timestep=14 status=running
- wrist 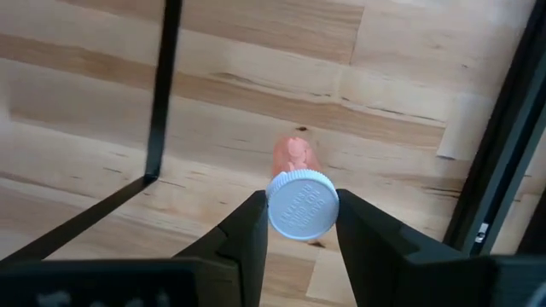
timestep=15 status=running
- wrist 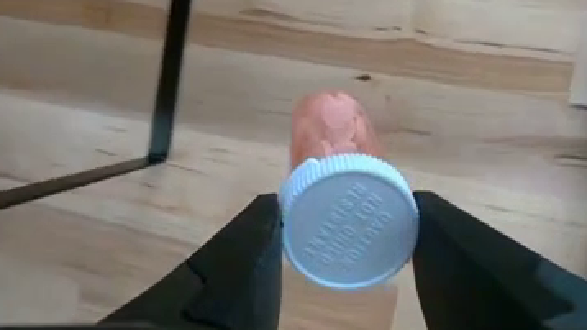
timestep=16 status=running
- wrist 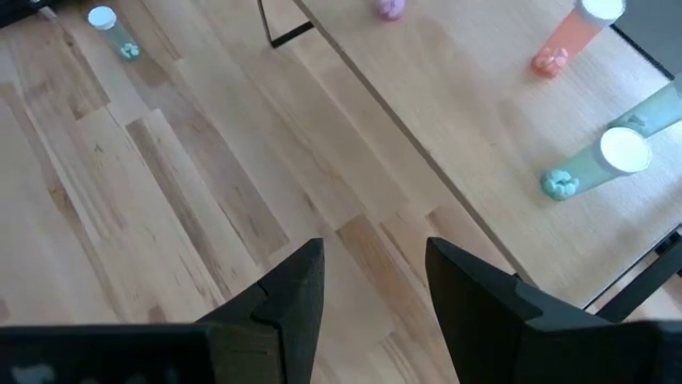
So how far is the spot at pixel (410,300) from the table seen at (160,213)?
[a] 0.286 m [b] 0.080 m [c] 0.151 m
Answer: a
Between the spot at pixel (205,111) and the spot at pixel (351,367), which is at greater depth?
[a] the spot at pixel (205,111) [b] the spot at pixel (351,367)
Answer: a
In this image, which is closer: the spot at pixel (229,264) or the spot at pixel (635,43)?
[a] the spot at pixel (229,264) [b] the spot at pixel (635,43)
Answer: b
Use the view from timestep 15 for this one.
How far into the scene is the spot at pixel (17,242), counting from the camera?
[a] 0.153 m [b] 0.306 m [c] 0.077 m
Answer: b
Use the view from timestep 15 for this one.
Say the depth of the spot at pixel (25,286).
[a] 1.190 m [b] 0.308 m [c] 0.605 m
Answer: b
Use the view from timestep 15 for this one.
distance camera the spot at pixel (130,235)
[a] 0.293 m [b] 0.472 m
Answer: a
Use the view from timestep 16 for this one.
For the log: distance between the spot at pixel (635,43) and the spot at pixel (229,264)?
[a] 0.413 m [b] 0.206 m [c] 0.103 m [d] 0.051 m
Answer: a
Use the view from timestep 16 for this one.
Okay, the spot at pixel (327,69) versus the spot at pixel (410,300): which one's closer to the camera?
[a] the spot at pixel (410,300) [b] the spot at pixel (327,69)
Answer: a
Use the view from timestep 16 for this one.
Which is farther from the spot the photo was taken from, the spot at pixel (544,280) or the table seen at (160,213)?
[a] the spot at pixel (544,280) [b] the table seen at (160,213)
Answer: b
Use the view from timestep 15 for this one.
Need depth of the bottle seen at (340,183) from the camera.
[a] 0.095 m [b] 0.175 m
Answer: a
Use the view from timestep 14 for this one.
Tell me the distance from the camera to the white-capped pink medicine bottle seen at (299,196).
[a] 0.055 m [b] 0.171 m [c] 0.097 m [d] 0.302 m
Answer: c
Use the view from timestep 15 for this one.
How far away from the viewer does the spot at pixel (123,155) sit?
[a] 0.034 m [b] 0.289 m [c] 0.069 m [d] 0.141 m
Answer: b
